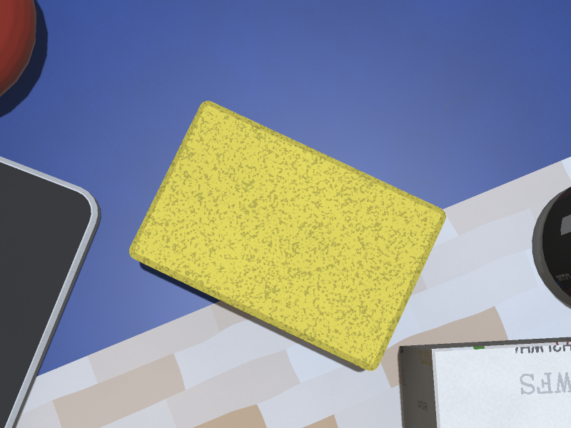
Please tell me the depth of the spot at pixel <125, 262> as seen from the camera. Close to 0.356 m.
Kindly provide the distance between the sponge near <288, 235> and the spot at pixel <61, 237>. About 0.086 m, straight-line.
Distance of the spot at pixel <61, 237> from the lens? Maybe 0.348 m.
